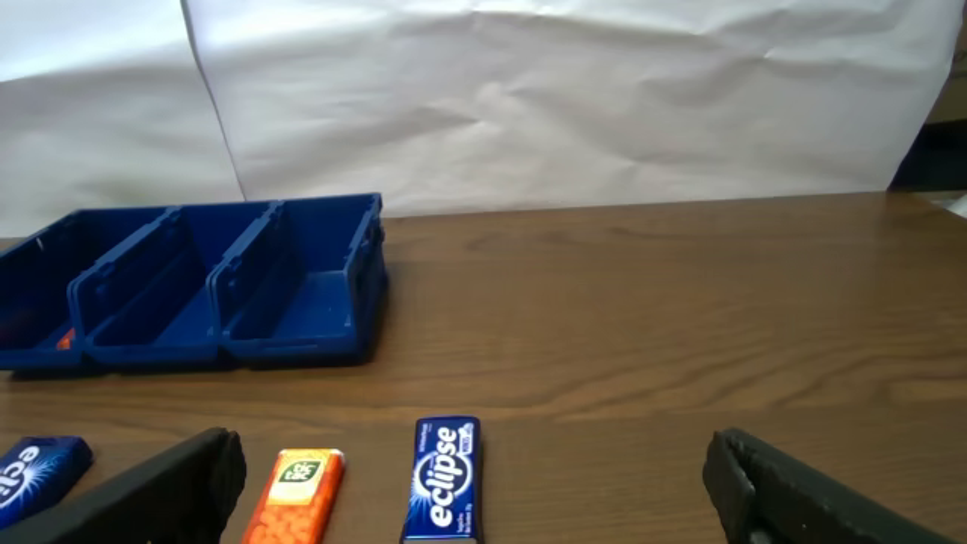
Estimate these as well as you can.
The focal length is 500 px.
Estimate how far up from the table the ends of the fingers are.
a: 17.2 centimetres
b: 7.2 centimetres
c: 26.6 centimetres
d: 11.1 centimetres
a
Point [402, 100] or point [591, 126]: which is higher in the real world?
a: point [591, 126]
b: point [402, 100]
b
